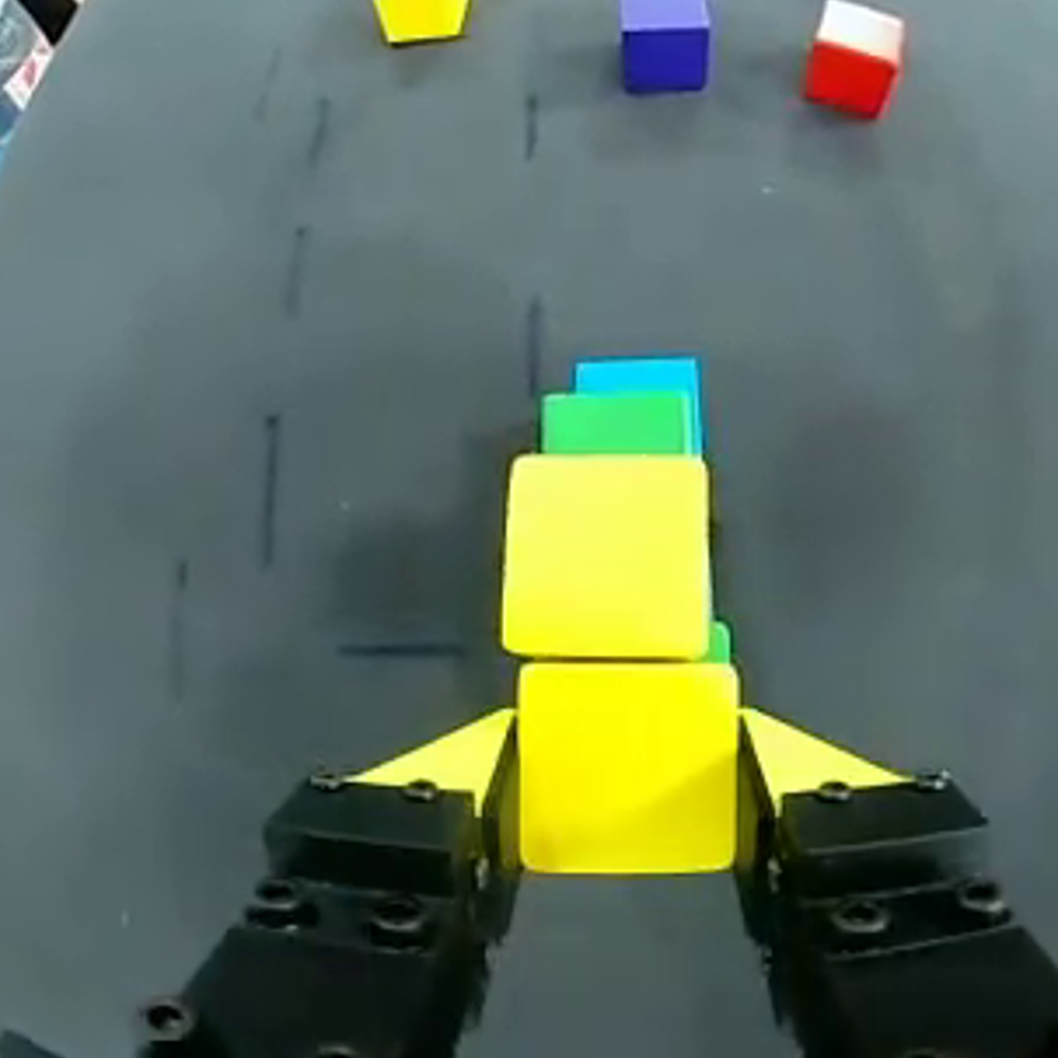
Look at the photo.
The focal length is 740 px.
(1) Does the top yellow cube near (609,556) surpass 0.016 meters in width?
Solution: Yep.
(2) Distance, the top yellow cube near (609,556) to the held cube near (626,766)?
Solution: 0.031 meters.
